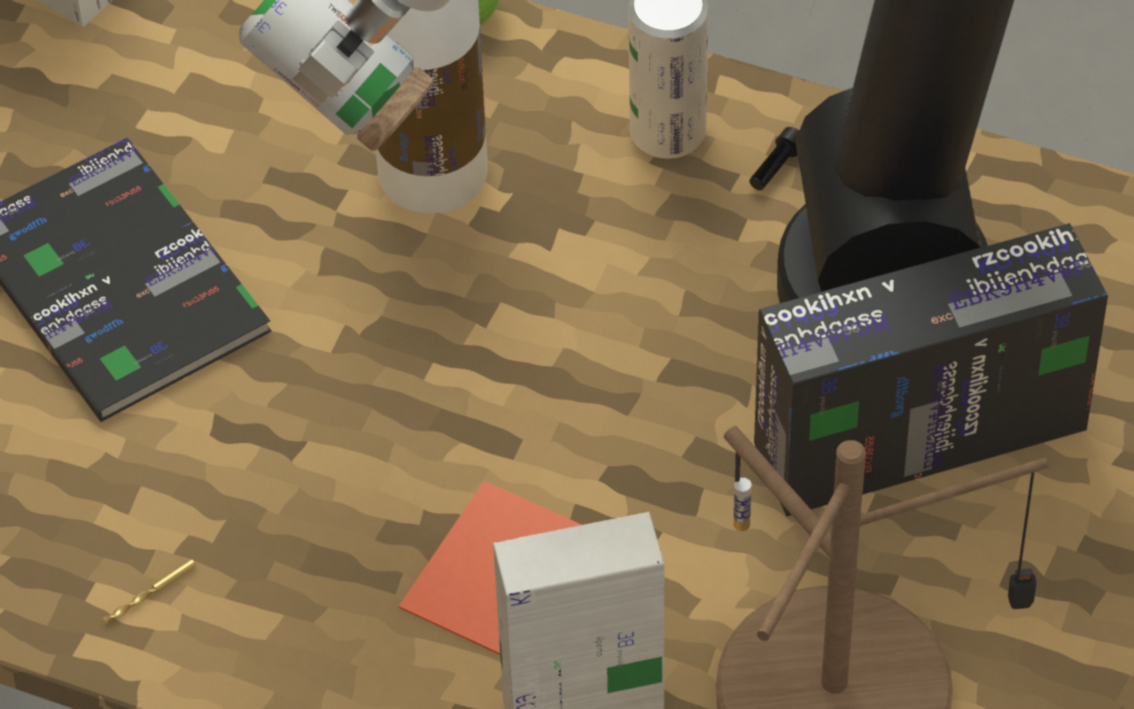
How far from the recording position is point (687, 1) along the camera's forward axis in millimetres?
2509

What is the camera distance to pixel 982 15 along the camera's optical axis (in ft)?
7.401

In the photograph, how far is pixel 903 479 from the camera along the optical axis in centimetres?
243.4

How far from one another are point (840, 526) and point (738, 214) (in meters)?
0.439

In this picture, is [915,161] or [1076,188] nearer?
[915,161]

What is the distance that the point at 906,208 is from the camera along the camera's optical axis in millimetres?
2387

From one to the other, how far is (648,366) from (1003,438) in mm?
241

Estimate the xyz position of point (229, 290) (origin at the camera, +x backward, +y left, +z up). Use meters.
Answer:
(-2.526, 0.227, 0.043)

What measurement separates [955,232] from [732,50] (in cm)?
140.4

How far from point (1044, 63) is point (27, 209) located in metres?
1.470

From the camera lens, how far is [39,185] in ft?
8.474

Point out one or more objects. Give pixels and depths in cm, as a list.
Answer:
- jar (368, 89): 226.6 cm
- box (931, 364): 233.9 cm

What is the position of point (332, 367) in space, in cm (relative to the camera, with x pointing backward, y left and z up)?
(-250.2, 15.6, -0.9)

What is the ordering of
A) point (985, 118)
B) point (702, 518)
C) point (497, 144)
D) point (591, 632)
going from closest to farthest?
1. point (591, 632)
2. point (702, 518)
3. point (497, 144)
4. point (985, 118)

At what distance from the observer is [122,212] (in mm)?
2568

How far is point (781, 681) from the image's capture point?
7.661ft

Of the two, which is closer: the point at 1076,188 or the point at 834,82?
the point at 1076,188

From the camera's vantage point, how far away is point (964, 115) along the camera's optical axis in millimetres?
2335
